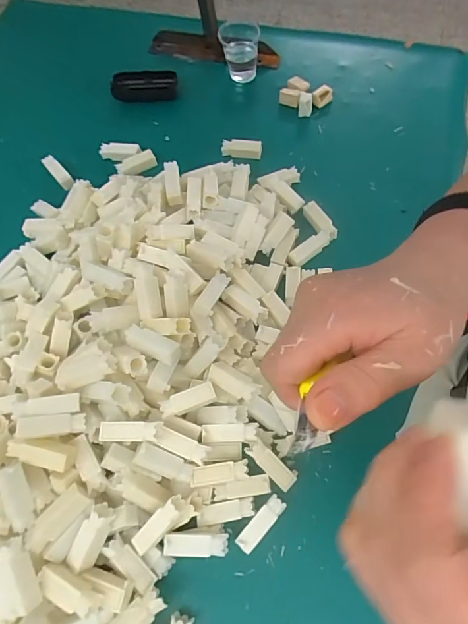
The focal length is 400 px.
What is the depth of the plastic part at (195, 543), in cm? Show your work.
Endpoints: (163, 544), (227, 544)
Physical span ≈ 6.6 cm
Span in the image = 227 - 163 = 64 px
Depth = focal length × physical span / span in the image = 400 × 6.6 / 64 = 41.2 cm
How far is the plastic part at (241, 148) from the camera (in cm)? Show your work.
Endpoints: (221, 148), (262, 150)
Physical span ≈ 6.6 cm
Span in the image = √((262 - 221)² + (150 - 148)²) = 41 px
Depth = focal length × physical span / span in the image = 400 × 6.6 / 41 = 64.4 cm
